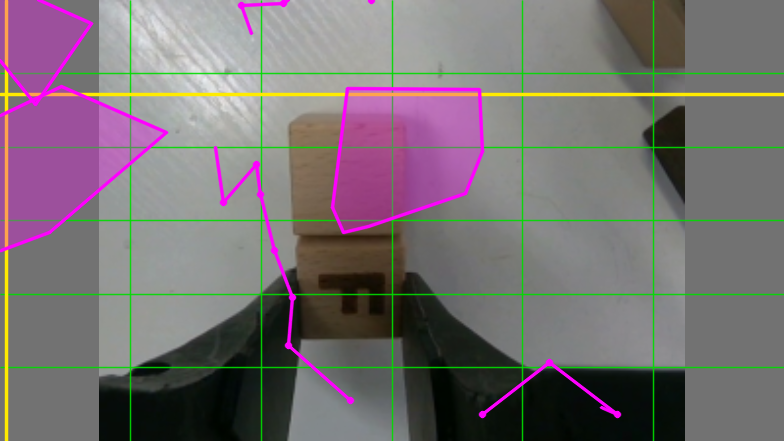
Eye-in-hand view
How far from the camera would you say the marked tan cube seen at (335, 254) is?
13 centimeters
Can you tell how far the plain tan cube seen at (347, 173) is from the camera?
12 centimeters
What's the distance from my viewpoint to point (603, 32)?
15 centimeters
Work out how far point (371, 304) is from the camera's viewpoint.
13 centimeters
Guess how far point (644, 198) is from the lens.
16 centimeters
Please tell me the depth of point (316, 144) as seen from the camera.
12 centimeters
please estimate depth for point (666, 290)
17 centimeters
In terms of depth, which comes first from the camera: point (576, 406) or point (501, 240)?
Point (576, 406)
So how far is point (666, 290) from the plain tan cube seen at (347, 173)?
13 centimeters
